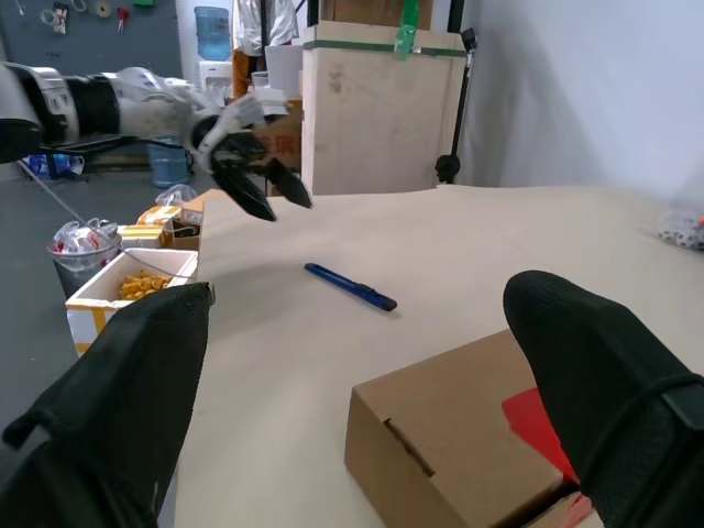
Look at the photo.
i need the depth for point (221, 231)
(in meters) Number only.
0.541
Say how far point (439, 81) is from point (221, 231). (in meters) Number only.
0.721
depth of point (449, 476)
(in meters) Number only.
0.171
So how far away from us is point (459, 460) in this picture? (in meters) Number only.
0.178
